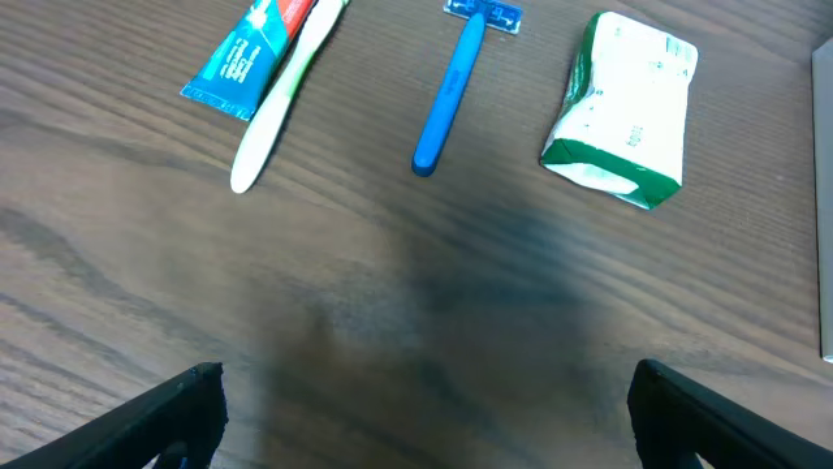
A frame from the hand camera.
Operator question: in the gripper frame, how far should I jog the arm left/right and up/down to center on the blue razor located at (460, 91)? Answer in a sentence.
In the end effector's frame, pointing the fingers straight at the blue razor located at (460, 91) calls for a shift of 2.1 centimetres to the right and 4.4 centimetres up.
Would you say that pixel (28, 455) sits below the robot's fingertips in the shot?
Yes.
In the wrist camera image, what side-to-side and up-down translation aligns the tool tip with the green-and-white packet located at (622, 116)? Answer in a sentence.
I'd say 8.7 centimetres to the right and 3.9 centimetres up.
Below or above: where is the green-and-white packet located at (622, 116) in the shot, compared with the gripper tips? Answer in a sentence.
In the shot, the green-and-white packet located at (622, 116) is above the gripper tips.
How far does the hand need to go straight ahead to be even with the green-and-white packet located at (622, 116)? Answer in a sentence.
That'd be 11.2 centimetres.
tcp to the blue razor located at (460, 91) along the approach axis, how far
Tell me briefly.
Close to 14.6 centimetres.
